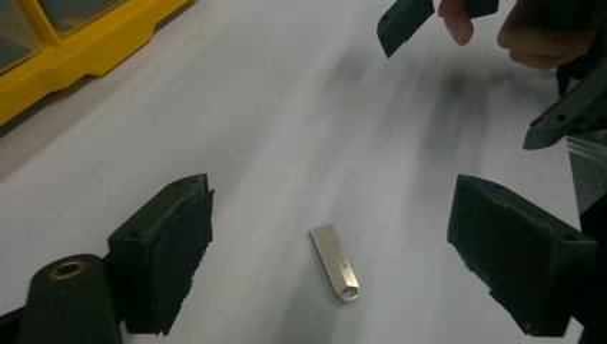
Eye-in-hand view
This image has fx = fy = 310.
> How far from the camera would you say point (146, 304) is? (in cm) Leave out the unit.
6.5
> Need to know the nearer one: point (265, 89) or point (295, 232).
point (295, 232)
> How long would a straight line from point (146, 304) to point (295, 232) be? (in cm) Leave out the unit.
10.5
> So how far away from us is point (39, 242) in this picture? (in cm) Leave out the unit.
14.6
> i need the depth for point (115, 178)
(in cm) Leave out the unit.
17.0
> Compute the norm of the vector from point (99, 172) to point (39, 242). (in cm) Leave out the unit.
4.3
